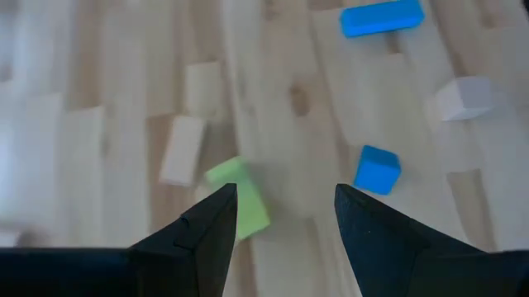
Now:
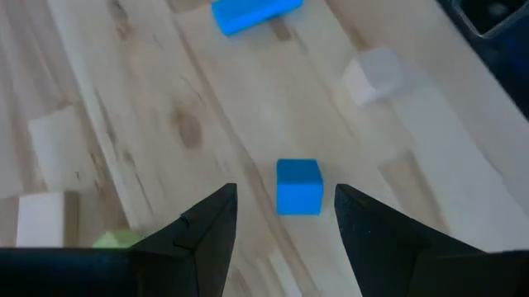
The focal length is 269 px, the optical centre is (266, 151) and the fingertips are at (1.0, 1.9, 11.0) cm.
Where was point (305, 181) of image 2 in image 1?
[385, 166]
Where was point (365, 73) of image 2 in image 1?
[460, 94]
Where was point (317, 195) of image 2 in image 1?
[392, 179]
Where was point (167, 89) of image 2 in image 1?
[291, 68]
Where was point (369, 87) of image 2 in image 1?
[461, 107]
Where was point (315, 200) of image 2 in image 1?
[388, 182]
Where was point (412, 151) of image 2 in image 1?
[480, 170]
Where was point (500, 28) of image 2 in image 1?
out of view
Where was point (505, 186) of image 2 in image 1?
out of view
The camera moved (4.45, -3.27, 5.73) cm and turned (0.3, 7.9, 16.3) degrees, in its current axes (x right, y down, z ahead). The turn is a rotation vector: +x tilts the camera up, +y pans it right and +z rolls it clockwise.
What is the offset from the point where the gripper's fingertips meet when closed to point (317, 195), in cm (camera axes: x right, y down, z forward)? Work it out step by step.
Same point in image 1: (392, 179)
Lens distortion: small
With the camera's turn undone = (392, 179) rotated by (-0.3, -7.9, -16.3) degrees = (352, 149)
Shift in y = 149 − 195 = -46 px
Pixels from centre = 149 − 151 = -2 px
Depth = (focal length × move down − pixels from centre × move ahead) / shift = (269 × (-3.27) − (-2) × 5.73) / (-46) = (-879.63 − (-11.46)) / (-46) = -868.17 / (-46) = 18.9 cm
Right of the camera = (x − centre x) × depth / focal length = (317 − 266) × 18.9 / 269 = 3.6 cm
Down from the camera = (y − centre y) × depth / focal length = (195 − 151) × 18.9 / 269 = 3.1 cm
Offset = (right, down, depth) − fingertips = (3.6, 3.1, 18.9) − (1.0, 1.9, 11.0) = (2.6, 1.2, 7.9) cm
Between the fingers? no
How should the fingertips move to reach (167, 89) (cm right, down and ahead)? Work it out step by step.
Same point in image 1: (291, 68)
Lens distortion: small
With the camera's turn undone = (291, 68) rotated by (-0.3, -7.9, -16.3) degrees = (230, 71)
Shift in x = 230 − 167 = 63 px
Pixels from centre = 230 − 266 = -36 px
Depth = (focal length × move right − pixels from centre × move ahead) / shift = (269 × 4.45 − (-36) × 5.73) / 63 = (1197.05 − (-206.28)) / 63 = 1403.33 / 63 = 22.3 cm
Right of the camera = (x − centre x) × depth / focal length = (167 − 266) × 22.3 / 269 = -8.2 cm
Down from the camera = (y − centre y) × depth / focal length = (89 − 151) × 22.3 / 269 = -5.1 cm
Offset = (right, down, depth) − fingertips = (-8.2, -5.1, 22.3) − (1.0, 1.9, 11.0) = (-9.2, -7.0, 11.3) cm
Between the fingers? no
